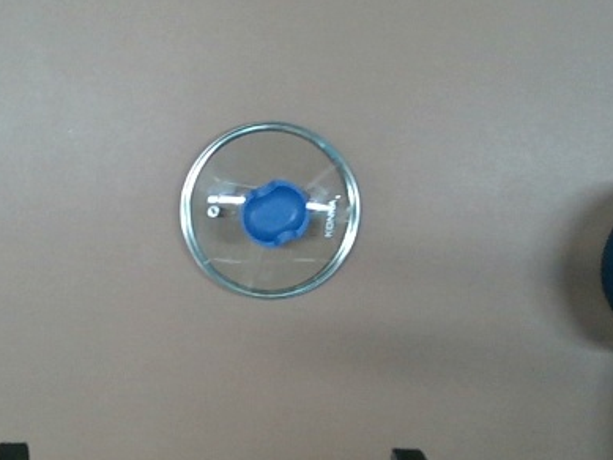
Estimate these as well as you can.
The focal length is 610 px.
Planning a pinch grasp: is the blue knob at <273, 213> narrower than the 10 centimeters finger gap?
1) No
2) Yes
2
what is distance of the blue knob at <273, 213> to the camera
1) 33.2 centimeters
2) 20.2 centimeters
3) 54.5 centimeters
4) 12.3 centimeters
3
